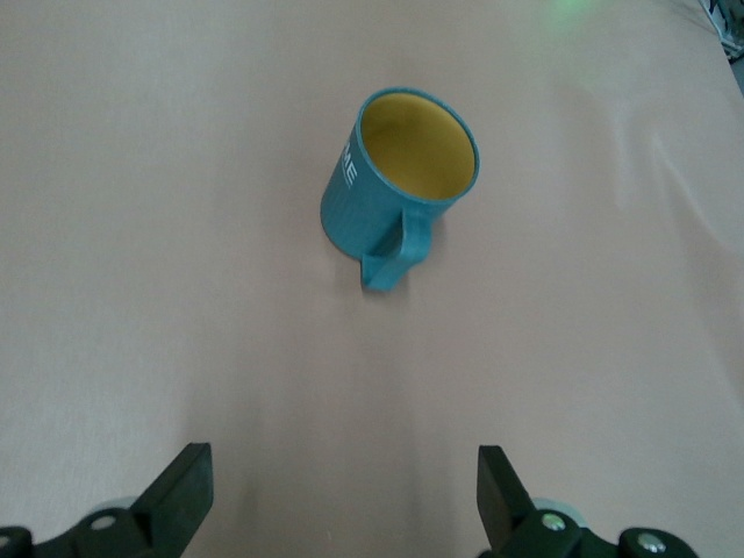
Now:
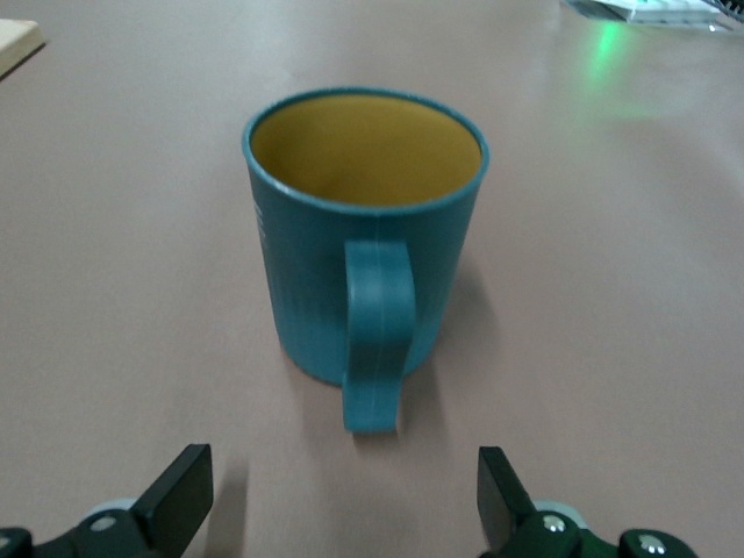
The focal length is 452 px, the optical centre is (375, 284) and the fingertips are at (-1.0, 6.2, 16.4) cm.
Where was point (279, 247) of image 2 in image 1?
[360, 193]
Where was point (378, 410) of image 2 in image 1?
[389, 281]
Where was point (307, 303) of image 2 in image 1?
[359, 218]
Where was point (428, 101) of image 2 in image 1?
[452, 112]
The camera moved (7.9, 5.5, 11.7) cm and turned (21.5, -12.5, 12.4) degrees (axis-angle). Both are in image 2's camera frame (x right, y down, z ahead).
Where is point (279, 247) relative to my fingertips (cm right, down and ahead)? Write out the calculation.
Same point in image 1: (360, 193)
Lens distortion: small
Corrected for the turn = (360, 193) rotated by (-21.5, 12.5, -12.4) degrees = (459, 358)
Disparity in x = 459 - 279 = 180 px
Pixels from centre = 459 - 375 = 84 px
Depth = (focal length * move right - pixels from centre * move ahead) / disparity = (452 * 7.9 - 84 * 11.7) / 180 = (3570.8 - 982.8) / 180 = 2588 / 180 = 14.4 cm
Right of the camera = (x - centre x) * depth / focal length = (279 - 375) * 14.4 / 452 = -3.1 cm
Down from the camera = (y - centre y) * depth / focal length = (247 - 284) * 14.4 / 452 = -1.2 cm
Offset = (right, down, depth) - fingertips = (-3.1, -1.2, 14.4) - (-1.0, 6.2, 16.4) = (-2.1, -7.4, -2.0) cm
Between the fingers? no
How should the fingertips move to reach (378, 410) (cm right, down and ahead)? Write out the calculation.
Same point in image 1: (389, 281)
Lens distortion: small
Corrected for the turn = (389, 281) rotated by (-21.5, 12.5, -12.4) degrees = (514, 446)
Disparity in x = 514 - 378 = 136 px
Pixels from centre = 514 - 375 = 139 px
Depth = (focal length * move right - pixels from centre * move ahead) / disparity = (452 * 7.9 - 139 * 11.7) / 136 = (3570.8 - 1626.3) / 136 = 1944.5 / 136 = 14.3 cm
Right of the camera = (x - centre x) * depth / focal length = (378 - 375) * 14.3 / 452 = 0.1 cm
Down from the camera = (y - centre y) * depth / focal length = (410 - 284) * 14.3 / 452 = 4.0 cm
Offset = (right, down, depth) - fingertips = (0.1, 4.0, 14.3) - (-1.0, 6.2, 16.4) = (1.1, -2.2, -2.1) cm
Between the fingers? no
